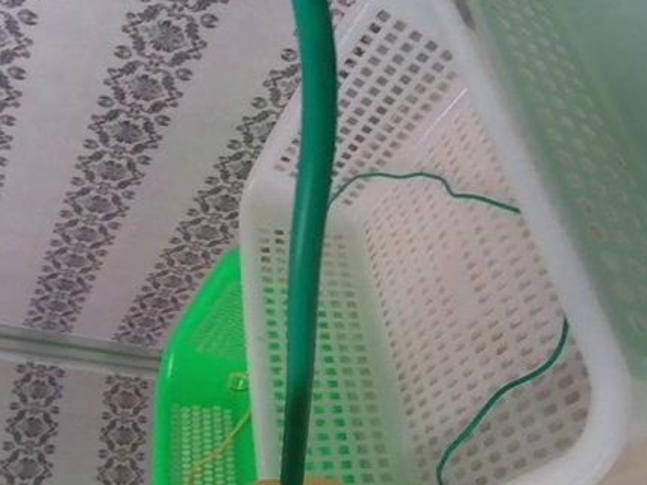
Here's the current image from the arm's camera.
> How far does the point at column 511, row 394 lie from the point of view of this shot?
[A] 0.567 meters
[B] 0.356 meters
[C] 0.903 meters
B
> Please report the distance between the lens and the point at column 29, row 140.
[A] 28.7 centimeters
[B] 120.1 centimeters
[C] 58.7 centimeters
C
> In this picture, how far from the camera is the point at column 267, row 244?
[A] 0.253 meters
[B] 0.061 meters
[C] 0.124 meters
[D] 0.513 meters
D
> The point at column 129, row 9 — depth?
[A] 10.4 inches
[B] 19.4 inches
B
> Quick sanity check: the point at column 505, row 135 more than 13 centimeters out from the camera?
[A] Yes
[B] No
A
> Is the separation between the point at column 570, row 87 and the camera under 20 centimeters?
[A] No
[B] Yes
A
